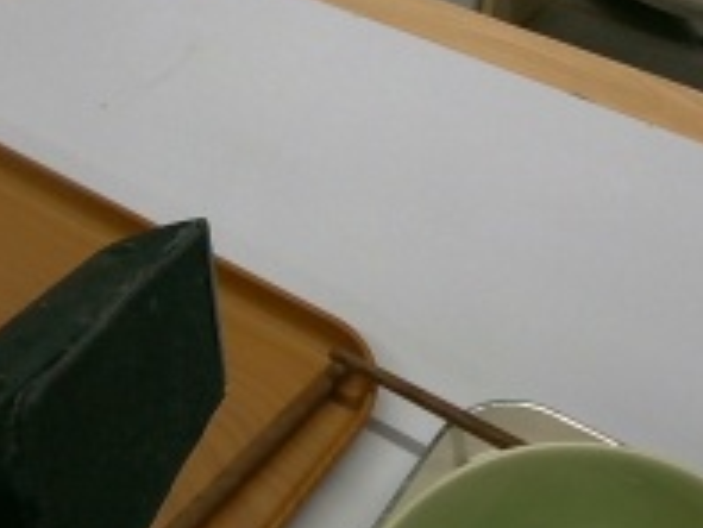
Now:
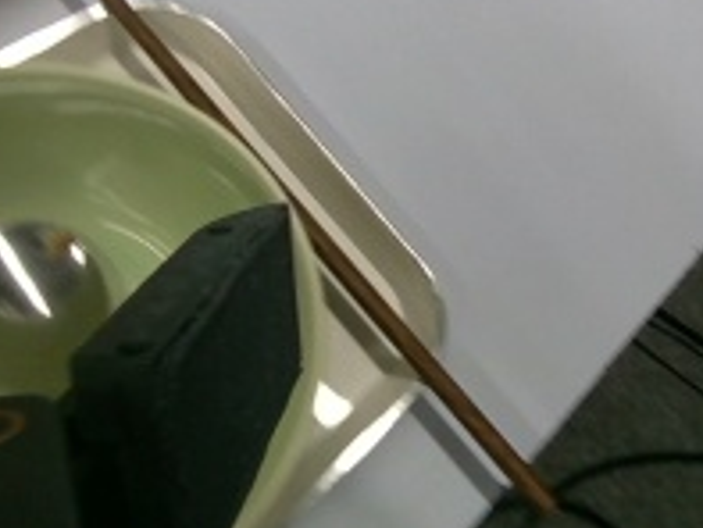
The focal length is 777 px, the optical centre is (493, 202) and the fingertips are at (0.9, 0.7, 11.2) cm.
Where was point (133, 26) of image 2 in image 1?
[474, 427]
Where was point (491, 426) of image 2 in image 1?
out of view
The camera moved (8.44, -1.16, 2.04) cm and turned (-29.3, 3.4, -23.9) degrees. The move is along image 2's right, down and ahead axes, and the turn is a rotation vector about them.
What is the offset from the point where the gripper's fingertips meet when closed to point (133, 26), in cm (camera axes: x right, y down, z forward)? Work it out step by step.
In image 1: (474, 427)
Lens distortion: small
With the camera's turn undone = (474, 427) rotated by (29.3, -3.4, 23.9) degrees = (422, -5)
Disparity in x = 422 - 133 = 289 px
Pixels from centre = 422 - 493 = -71 px
Depth = (focal length * move right - pixels from centre * move ahead) / disparity = (777 * 8.44 - (-71) * 2.04) / 289 = (6557.88 - (-144.84)) / 289 = 6702.72 / 289 = 23.2 cm
Right of the camera = (x - centre x) * depth / focal length = (133 - 493) * 23.2 / 777 = -10.7 cm
Down from the camera = (y - centre y) * depth / focal length = (26 - 202) * 23.2 / 777 = -5.3 cm
From the fingertips = (right, down, depth) - fingertips = (-10.7, -5.3, 23.2) - (0.9, 0.7, 11.2) = (-11.6, -6.0, 12.0) cm
Between the fingers? no
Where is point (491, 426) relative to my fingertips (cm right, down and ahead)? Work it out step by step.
In image 1: out of view, so can't triangulate
Depth by eye ≈ 23.6 cm
Right of the camera = (x - centre x) * depth / focal length = (491 - 493) * 23.6 / 777 = -0.1 cm
Down from the camera = (y - centre y) * depth / focal length = (426 - 202) * 23.6 / 777 = 6.8 cm
From the fingertips = (right, down, depth) - fingertips = (-0.1, 6.8, 23.6) - (0.9, 0.7, 11.2) = (-1.0, 6.1, 12.4) cm
Between the fingers? no
